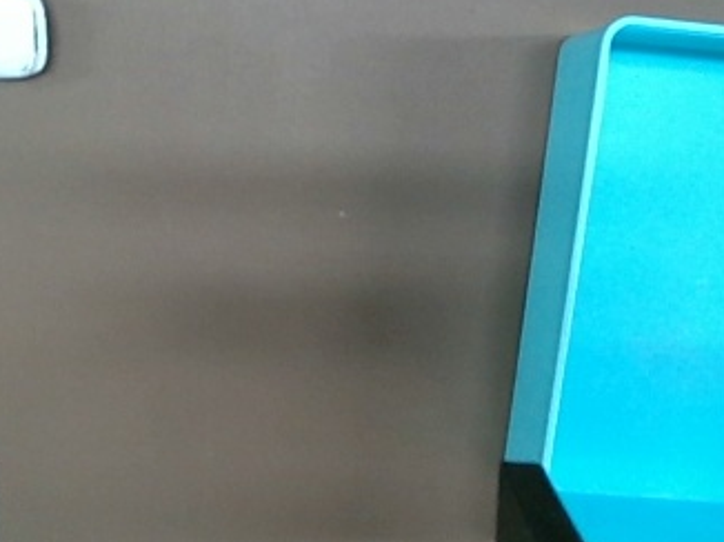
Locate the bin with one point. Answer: (562, 258)
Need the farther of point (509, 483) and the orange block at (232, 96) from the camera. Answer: Not in this picture.
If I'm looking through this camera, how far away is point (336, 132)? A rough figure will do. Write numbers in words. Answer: Fifty-two centimetres.
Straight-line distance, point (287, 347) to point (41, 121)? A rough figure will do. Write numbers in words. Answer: Twenty-one centimetres.
